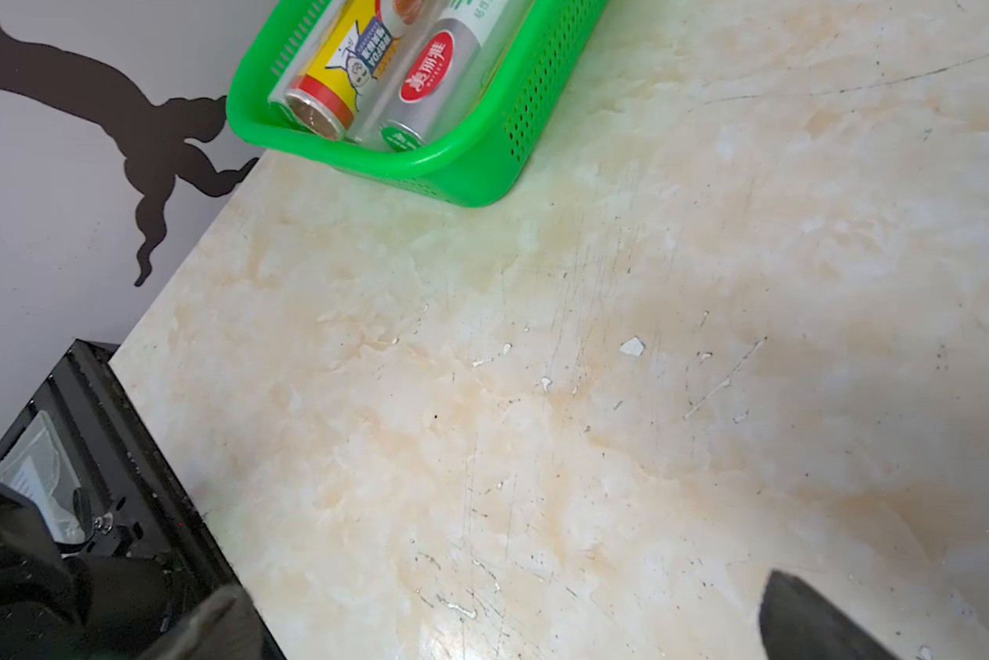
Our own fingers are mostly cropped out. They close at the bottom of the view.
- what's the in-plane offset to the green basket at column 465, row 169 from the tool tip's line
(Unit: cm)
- Left 3 cm; up 2 cm.
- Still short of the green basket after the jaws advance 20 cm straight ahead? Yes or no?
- Yes.
